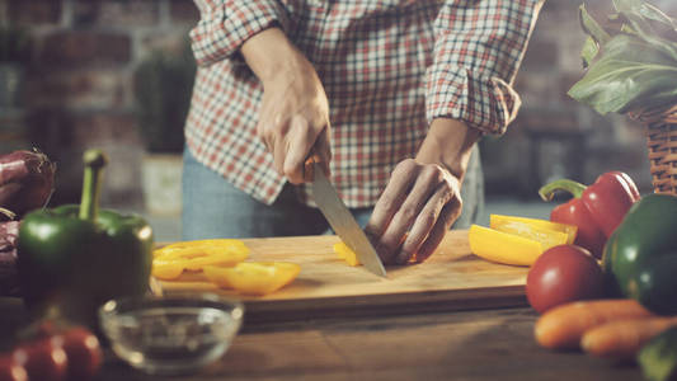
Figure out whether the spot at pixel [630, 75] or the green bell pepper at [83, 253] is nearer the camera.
the green bell pepper at [83, 253]
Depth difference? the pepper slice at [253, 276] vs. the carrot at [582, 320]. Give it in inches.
~4.3 in
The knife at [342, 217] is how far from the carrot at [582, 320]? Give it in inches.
~12.0 in
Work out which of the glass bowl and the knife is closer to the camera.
the glass bowl
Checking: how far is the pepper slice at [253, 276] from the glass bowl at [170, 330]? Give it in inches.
~5.8 in
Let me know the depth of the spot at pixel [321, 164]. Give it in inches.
~40.3 in
